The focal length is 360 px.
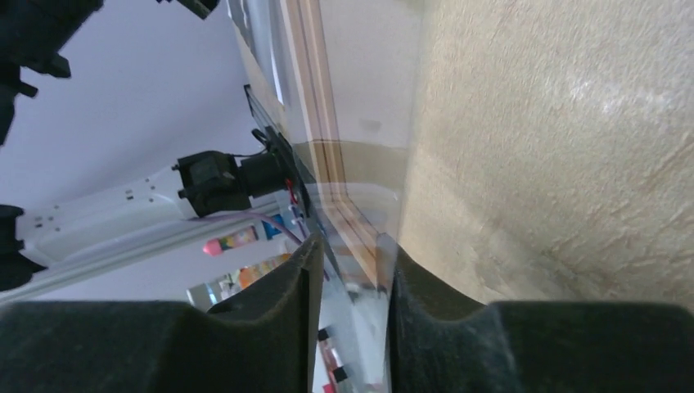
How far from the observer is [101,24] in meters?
0.590

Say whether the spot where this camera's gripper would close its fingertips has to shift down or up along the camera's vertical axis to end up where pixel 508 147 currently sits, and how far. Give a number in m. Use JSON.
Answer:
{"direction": "up", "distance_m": 0.033}

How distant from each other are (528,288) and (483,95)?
7.3 centimetres

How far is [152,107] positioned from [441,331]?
2.572 ft

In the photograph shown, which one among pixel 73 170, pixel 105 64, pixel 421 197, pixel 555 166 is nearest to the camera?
pixel 555 166

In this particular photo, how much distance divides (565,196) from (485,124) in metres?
0.037

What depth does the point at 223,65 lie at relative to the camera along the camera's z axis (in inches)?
27.61

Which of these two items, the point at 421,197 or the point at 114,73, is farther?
the point at 114,73

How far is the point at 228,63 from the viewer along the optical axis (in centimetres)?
70.5

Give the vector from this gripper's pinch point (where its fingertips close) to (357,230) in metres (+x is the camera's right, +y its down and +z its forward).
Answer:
(0.005, 0.009, 0.154)

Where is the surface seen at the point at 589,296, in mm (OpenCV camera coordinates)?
(72, 29, 107)

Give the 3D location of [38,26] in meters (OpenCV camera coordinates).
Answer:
(-0.232, -0.129, 0.259)

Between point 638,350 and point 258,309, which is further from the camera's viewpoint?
point 258,309

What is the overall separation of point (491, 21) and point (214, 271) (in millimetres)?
945

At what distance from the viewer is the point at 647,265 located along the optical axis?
0.286 ft

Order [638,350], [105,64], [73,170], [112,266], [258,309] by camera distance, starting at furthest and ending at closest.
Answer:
[112,266], [73,170], [105,64], [258,309], [638,350]

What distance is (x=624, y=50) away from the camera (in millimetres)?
76

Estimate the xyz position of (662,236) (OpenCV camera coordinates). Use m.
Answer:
(0.072, 0.008, 0.082)

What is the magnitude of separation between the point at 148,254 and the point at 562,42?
908 millimetres

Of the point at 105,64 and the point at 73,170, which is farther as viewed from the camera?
the point at 73,170

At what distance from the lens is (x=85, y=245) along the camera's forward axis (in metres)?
0.450

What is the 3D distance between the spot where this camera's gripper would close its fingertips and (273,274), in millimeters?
56

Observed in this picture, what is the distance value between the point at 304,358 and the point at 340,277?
353 mm

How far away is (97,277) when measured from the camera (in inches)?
31.53

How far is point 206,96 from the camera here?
0.722 metres

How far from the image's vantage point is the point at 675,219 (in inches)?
3.07

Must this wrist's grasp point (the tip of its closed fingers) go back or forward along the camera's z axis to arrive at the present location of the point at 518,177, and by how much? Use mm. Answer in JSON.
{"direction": "back", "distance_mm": 32}
